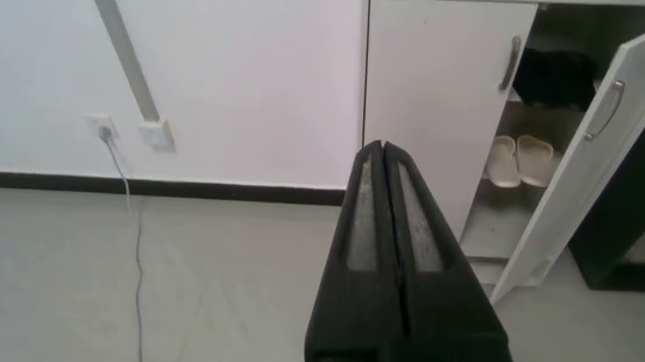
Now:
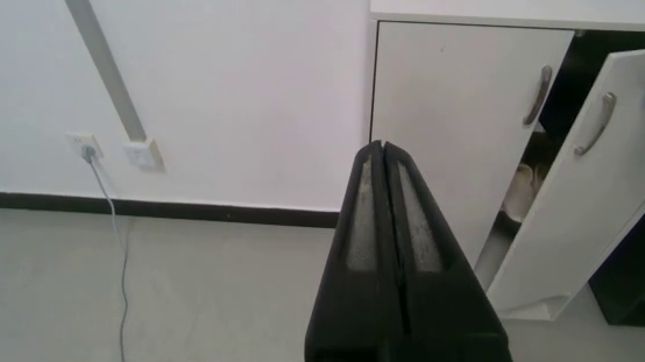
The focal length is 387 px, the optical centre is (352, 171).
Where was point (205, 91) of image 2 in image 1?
[215, 73]
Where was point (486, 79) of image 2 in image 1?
[464, 49]
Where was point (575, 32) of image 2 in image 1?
[539, 4]
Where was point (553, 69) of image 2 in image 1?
[522, 39]
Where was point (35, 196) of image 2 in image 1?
[54, 177]
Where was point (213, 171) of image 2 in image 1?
[221, 151]
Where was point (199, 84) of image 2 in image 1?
[209, 66]
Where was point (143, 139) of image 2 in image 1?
[157, 119]
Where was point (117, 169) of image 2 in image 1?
[131, 149]
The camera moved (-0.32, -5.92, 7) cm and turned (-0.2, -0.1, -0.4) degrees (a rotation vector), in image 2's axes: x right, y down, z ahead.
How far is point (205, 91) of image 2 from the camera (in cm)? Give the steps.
In image 1: (215, 73)
Lens distortion: small
With the camera's turn undone = (215, 73) rotated by (0.2, 0.1, 0.4) degrees = (216, 71)
Disparity in y = 71 - 91 = -20 px
Pixels from centre = 71 - 171 = -100 px
Depth = (focal length × move down - pixels from centre × move ahead) / disparity = (387 × (-5.92) - (-100) × 7) / (-20) = (-2291.04 - (-700)) / (-20) = -1591.04 / (-20) = 79.6 cm
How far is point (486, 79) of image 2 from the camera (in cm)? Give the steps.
In image 1: (464, 49)
Lens distortion: small
With the camera's turn undone = (464, 49) rotated by (0.2, 0.1, 0.4) degrees = (466, 48)
Disparity in y = 48 - 79 = -31 px
Pixels from centre = 48 - 171 = -123 px
Depth = (focal length × move down - pixels from centre × move ahead) / disparity = (387 × (-5.92) - (-123) × 7) / (-31) = (-2291.04 - (-861)) / (-31) = -1430.04 / (-31) = 46.1 cm
